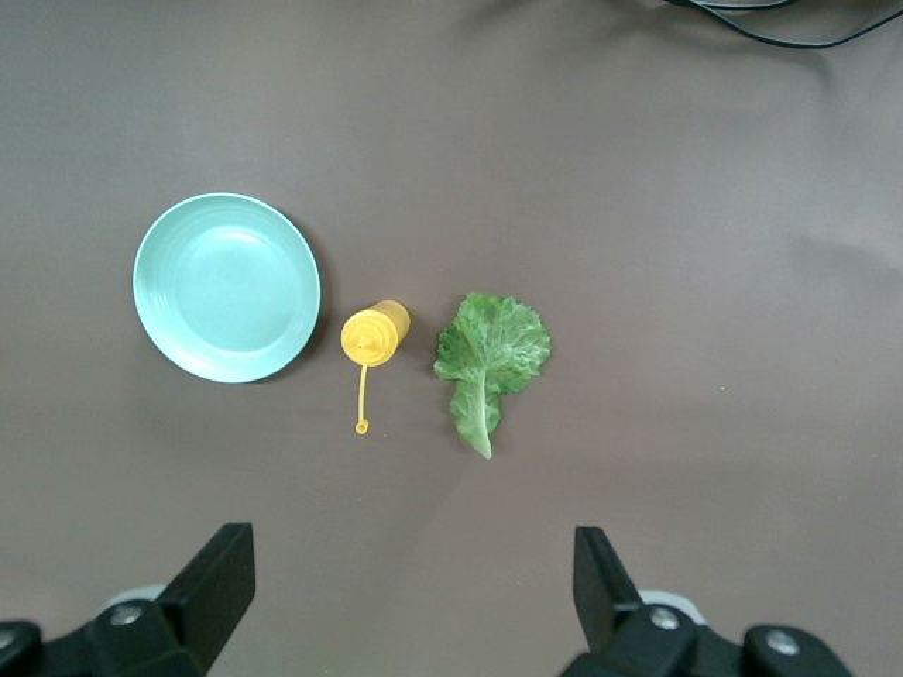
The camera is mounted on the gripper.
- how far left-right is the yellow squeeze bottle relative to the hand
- 2.1 in to the left
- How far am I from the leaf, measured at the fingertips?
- around 16.7 in
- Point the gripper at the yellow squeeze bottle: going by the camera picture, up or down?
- up
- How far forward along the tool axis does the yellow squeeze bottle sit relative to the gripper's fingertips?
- around 11.5 in
